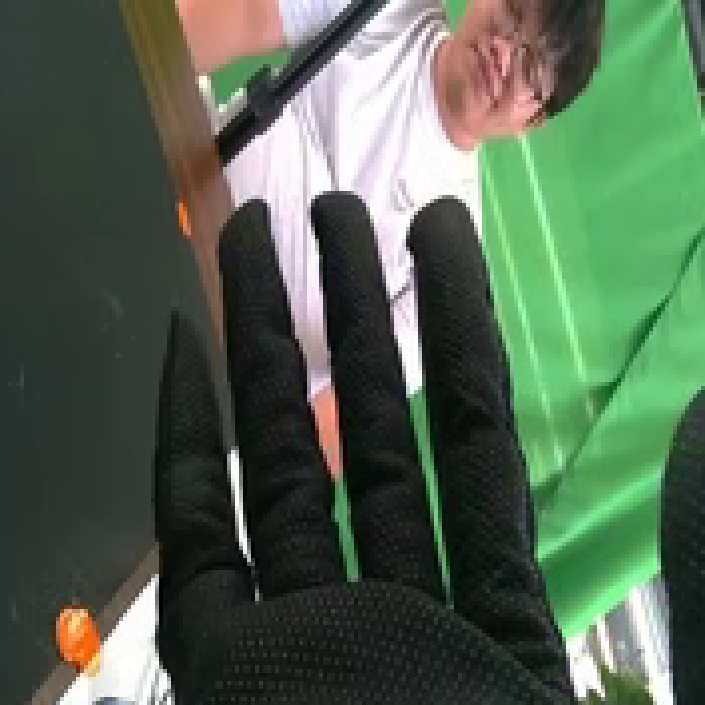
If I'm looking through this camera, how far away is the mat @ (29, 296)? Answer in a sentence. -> In this image, the depth of the mat @ (29, 296) is roughly 8.4 inches.
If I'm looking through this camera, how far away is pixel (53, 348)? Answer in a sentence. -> In this image, the depth of pixel (53, 348) is roughly 8.6 inches.
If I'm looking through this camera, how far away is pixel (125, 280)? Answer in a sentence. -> In this image, the depth of pixel (125, 280) is roughly 11.2 inches.
